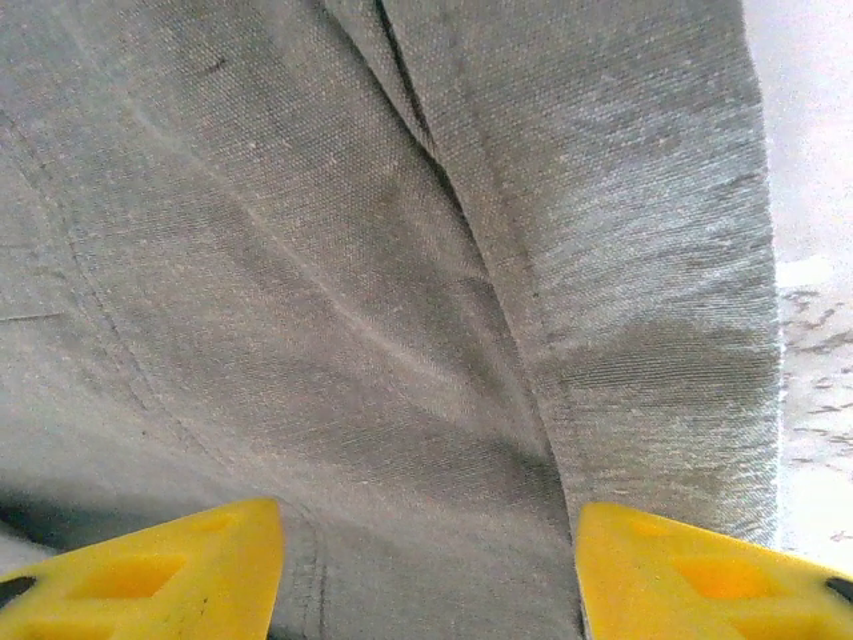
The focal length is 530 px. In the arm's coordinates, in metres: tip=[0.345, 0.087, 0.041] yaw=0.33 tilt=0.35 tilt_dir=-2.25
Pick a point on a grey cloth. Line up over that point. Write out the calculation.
Grey cloth: pixel (409, 270)
Spot straight below the gripper: (469, 415)
Error right in the image ~ -0.012 m
Error up in the image ~ 0.035 m
Image right, in the arm's axes = (cos(yaw), sin(yaw)) = (cos(0.33), sin(0.33)) = (0.946, 0.324)
Image up, in the arm's axes = (-sin(yaw), cos(yaw)) = (-0.324, 0.946)
Move = error right * image right + error up * image up = -0.012 * (0.946, 0.324) + 0.035 * (-0.324, 0.946) = (-0.023, 0.029) m
New position = tip + move = (0.345, 0.087) + (-0.023, 0.029) = (0.322, 0.116) m
Length of the move = sqrt((-0.023)**2 + 0.029**2) = 0.037 m
Already lined up (within 0.02 m)? 0.037 >= 0.02, so no
